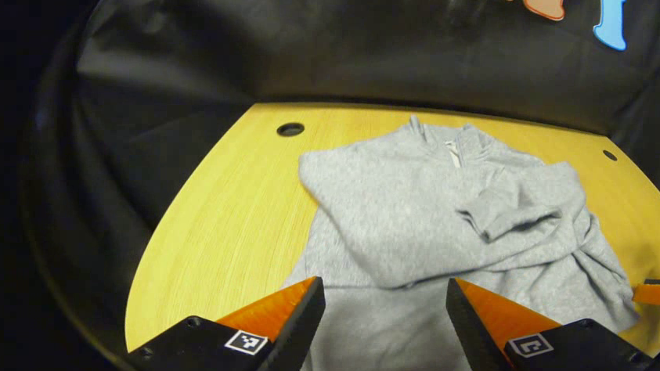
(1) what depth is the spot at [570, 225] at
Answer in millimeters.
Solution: 205 mm
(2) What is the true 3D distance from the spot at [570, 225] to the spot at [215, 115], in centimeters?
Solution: 74.8 cm
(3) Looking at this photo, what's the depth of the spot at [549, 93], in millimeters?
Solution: 421 mm
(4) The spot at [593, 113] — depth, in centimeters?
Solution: 40.6 cm
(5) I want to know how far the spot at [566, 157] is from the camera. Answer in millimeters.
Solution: 409 mm
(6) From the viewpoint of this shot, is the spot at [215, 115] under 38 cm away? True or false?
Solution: False
